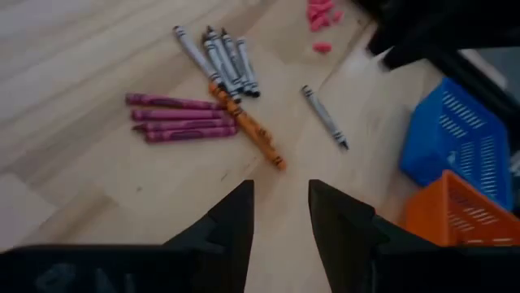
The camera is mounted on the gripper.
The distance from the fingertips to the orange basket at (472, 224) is 30.7 cm.
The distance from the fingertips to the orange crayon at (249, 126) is 15.3 cm.
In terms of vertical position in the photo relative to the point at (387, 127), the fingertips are further down.
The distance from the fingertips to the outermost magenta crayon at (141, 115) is 16.4 cm.
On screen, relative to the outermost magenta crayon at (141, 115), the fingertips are lower.
